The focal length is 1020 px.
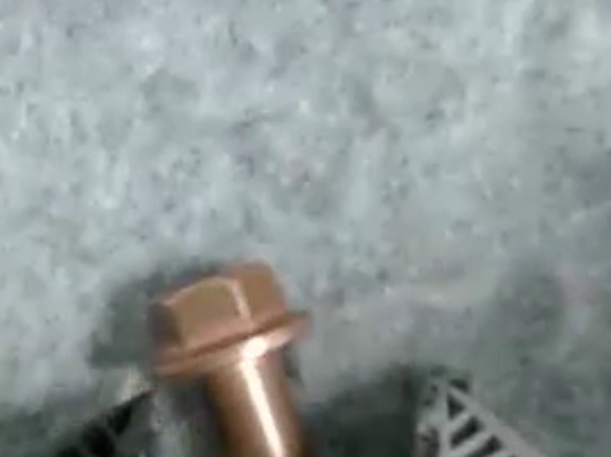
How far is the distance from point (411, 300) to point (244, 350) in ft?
0.077

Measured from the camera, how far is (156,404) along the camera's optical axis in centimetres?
12.3

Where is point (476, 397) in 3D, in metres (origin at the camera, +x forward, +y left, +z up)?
(0.123, -0.020, -0.020)

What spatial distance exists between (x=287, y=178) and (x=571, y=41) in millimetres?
37

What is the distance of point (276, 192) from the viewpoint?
0.125 meters

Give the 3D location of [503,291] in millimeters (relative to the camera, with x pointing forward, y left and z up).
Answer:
(124, -23, -8)

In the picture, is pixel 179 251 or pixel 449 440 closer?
pixel 449 440

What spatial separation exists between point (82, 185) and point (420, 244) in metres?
0.042

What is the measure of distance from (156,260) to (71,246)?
0.011 metres

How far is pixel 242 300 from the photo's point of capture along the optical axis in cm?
11.3

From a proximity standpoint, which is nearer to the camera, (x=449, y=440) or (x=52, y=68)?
(x=449, y=440)

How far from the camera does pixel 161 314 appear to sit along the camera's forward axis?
115 mm

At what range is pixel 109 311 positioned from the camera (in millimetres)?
124

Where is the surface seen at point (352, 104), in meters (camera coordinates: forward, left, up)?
(0.126, -0.006, 0.015)

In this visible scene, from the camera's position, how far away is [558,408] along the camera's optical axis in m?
0.123

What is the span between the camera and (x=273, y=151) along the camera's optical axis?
126mm

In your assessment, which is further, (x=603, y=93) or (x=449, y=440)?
(x=603, y=93)

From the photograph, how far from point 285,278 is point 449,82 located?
0.101 feet

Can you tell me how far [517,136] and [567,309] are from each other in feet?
0.070

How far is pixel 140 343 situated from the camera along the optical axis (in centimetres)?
12.4

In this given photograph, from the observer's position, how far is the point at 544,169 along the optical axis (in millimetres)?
125
